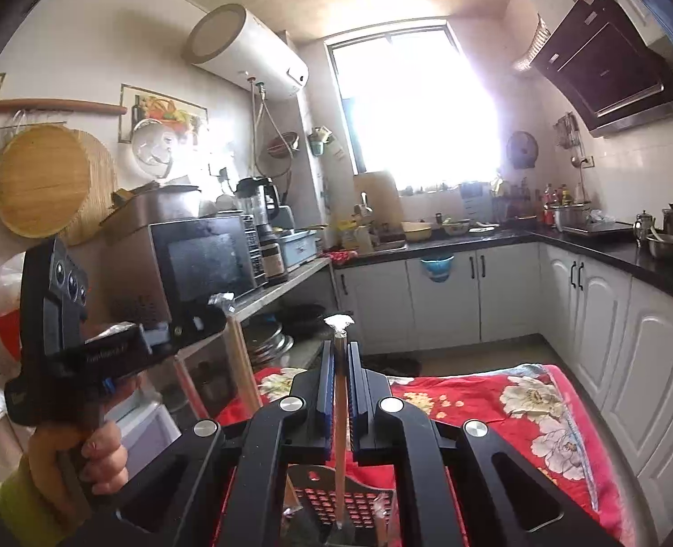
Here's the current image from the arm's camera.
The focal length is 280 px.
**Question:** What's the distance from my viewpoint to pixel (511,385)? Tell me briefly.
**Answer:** Roughly 0.45 metres from the viewpoint.

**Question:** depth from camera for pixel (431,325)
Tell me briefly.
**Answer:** Maybe 1.56 metres.

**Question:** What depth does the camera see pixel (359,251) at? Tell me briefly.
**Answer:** Close to 1.82 metres.

